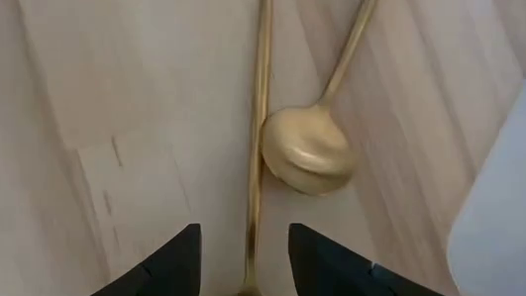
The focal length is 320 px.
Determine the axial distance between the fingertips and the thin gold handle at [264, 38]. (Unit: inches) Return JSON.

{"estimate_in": 2.2}

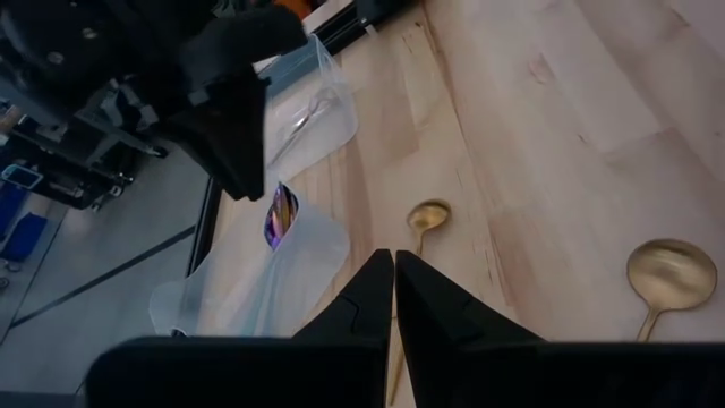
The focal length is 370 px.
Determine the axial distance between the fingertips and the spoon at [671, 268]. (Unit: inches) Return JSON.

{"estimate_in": 3.3}

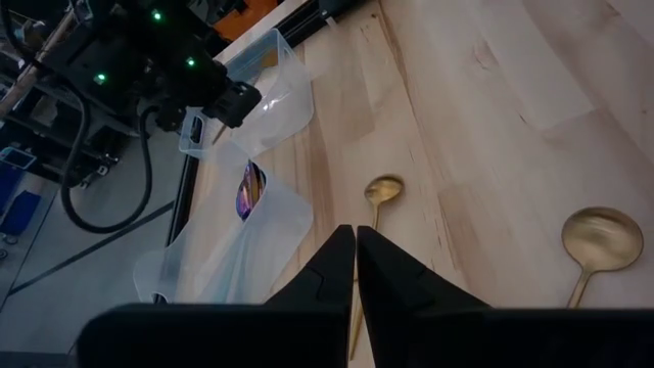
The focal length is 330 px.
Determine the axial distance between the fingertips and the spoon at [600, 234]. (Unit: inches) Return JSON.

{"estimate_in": 3.4}

